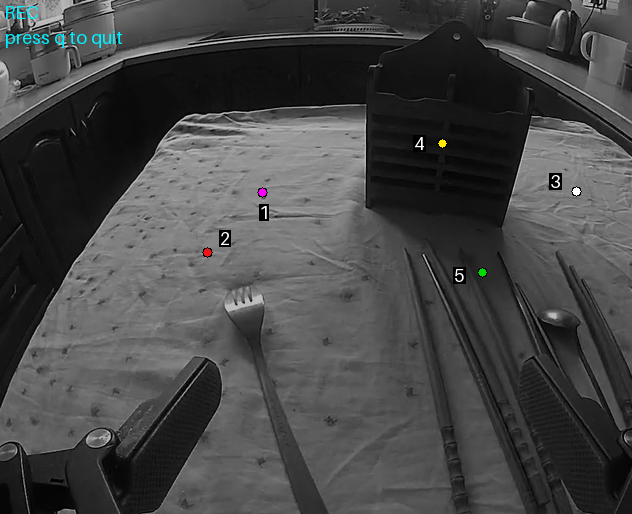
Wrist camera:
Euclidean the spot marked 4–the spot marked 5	4.7 in
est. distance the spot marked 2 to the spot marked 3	17.3 in
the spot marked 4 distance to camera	12.4 in
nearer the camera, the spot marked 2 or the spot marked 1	the spot marked 2
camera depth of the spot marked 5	11.6 in
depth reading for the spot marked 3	15.7 in
